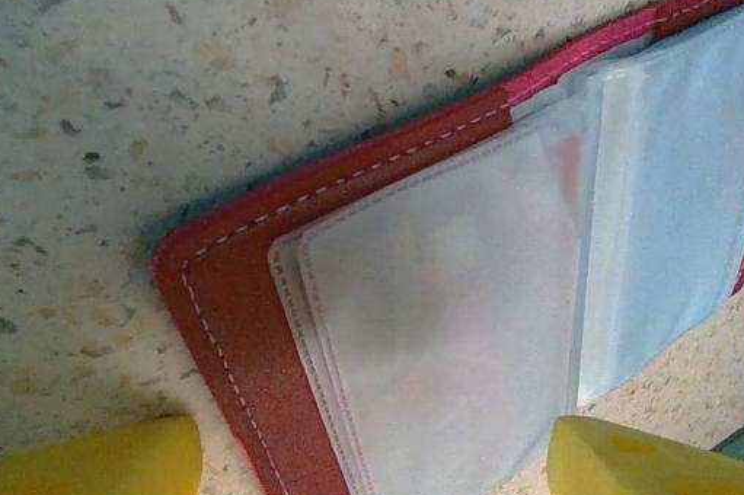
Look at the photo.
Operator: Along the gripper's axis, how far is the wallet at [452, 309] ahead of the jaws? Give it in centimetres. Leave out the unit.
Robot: 1.5
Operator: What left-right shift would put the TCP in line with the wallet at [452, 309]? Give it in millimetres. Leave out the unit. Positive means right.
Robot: +14
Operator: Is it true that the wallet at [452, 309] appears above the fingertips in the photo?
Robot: yes
